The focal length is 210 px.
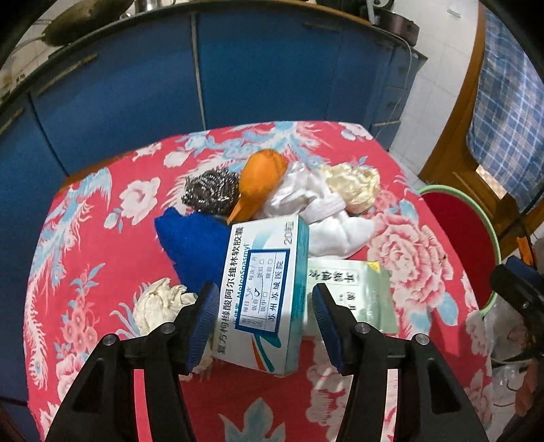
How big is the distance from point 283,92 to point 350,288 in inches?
23.39

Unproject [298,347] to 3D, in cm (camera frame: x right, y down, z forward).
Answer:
(1.6, 6.1, 9.9)

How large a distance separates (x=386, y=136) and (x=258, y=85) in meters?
0.992

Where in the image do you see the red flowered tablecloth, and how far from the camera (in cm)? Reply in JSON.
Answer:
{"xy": [102, 238], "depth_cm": 18.1}

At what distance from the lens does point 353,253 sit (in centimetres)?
16.9

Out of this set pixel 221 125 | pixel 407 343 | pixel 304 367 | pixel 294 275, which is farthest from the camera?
pixel 221 125

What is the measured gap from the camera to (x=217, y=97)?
43.4 centimetres

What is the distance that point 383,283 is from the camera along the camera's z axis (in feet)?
0.459

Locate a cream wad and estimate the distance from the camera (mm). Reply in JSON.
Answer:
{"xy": [357, 184], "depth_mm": 168}

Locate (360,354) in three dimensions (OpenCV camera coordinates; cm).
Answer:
(3.4, 4.5, 6.3)

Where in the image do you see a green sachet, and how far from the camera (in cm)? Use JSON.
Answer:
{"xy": [354, 292], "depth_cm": 13.4}

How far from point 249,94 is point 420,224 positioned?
507 millimetres

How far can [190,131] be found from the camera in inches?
18.51

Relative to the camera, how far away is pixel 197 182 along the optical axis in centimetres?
16.0

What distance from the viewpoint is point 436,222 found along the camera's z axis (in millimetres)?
204

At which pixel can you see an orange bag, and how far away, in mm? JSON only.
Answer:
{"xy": [258, 180], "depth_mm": 144}

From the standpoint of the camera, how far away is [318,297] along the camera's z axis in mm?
103

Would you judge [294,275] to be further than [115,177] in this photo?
No

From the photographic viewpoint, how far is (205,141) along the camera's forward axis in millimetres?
272

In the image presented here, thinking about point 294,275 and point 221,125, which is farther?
point 221,125

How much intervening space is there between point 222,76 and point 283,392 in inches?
22.67

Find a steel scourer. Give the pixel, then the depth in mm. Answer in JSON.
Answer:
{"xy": [211, 192], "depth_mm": 157}
